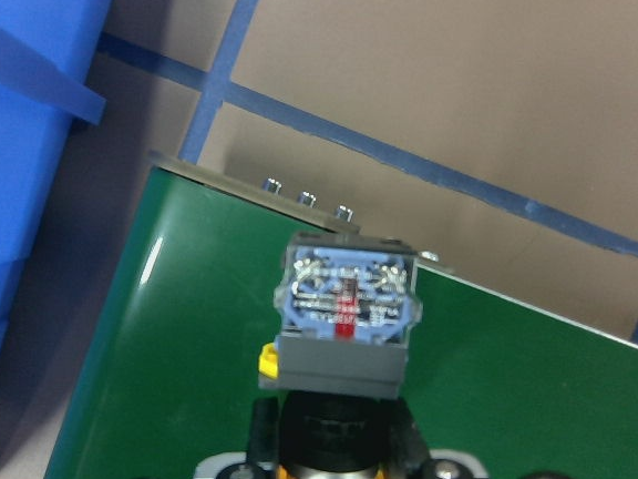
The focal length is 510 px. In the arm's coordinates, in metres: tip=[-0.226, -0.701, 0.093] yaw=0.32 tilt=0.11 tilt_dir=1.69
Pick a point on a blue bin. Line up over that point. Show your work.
Blue bin: pixel (12, 39)
Spot straight below the gripper: (327, 430)
Error right in the image: about -0.096 m
Error up in the image: about 0.123 m
Image right, in the arm's axes = (cos(yaw), sin(yaw)) = (cos(0.32), sin(0.32)) = (0.949, 0.315)
Image up, in the arm's axes = (-sin(yaw), cos(yaw)) = (-0.315, 0.949)
Move = error right * image right + error up * image up = -0.096 * (0.949, 0.315) + 0.123 * (-0.315, 0.949) = (-0.130, 0.086) m
Goal = tip + move = (-0.226, -0.701) + (-0.130, 0.086) = (-0.356, -0.615) m
Length of the move = sqrt((-0.130)^2 + 0.086^2) = 0.156 m
Lined up before moving (within 0.02 m)? 0.156 >= 0.02, so no
